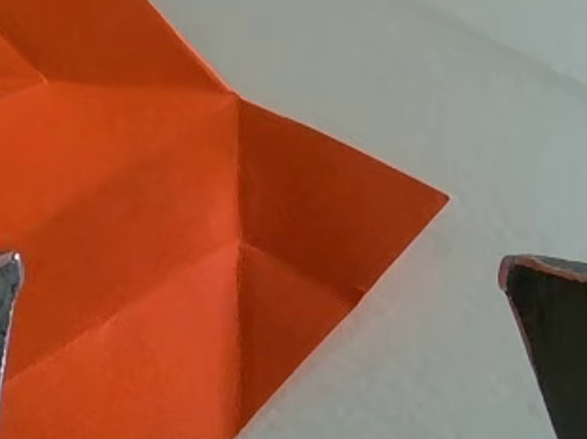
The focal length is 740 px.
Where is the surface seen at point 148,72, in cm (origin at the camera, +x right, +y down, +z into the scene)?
(-4.1, -4.1, 20.4)

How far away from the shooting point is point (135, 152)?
7.45 inches

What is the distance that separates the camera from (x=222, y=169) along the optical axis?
19.2cm

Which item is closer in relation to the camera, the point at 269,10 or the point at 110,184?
the point at 110,184

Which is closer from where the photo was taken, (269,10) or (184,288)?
(184,288)

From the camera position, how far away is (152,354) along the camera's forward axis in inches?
6.34

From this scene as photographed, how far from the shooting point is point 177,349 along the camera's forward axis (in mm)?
163

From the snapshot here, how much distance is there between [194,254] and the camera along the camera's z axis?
7.05 inches

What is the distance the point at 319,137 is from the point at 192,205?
3.9cm

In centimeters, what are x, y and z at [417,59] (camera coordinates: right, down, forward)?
(3.8, -4.9, 23.0)

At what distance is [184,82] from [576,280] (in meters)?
0.14

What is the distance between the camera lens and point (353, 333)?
0.17m

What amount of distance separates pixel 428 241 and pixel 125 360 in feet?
0.26

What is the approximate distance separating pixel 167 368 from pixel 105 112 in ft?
0.25

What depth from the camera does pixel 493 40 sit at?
0.24 meters

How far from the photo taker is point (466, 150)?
20.6 centimetres

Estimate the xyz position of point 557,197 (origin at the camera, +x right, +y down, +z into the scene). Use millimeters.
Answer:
(68, -6, 199)

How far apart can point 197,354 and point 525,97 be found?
125mm

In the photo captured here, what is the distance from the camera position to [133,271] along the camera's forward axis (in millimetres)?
173

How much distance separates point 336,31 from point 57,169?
4.02 inches

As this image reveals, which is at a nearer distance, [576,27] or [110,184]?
[110,184]
